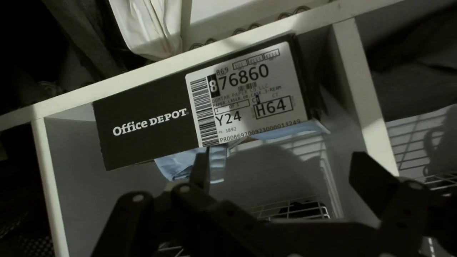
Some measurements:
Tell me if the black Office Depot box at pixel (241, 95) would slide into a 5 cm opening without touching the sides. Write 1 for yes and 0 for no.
0

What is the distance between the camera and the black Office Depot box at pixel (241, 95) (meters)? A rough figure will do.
approximately 0.24 m

